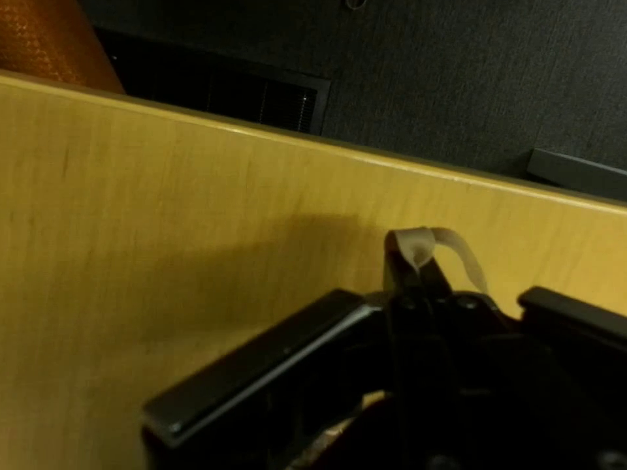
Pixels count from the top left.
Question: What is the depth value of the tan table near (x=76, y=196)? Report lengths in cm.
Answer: Around 20.3 cm.

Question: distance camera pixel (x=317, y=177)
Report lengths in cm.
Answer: I'd say 20.5 cm.

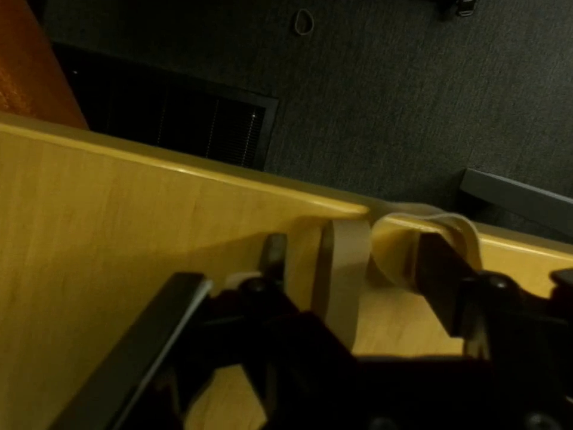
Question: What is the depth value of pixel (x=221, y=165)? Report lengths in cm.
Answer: Around 18.1 cm.

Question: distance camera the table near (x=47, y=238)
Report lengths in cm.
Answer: I'd say 16.3 cm.

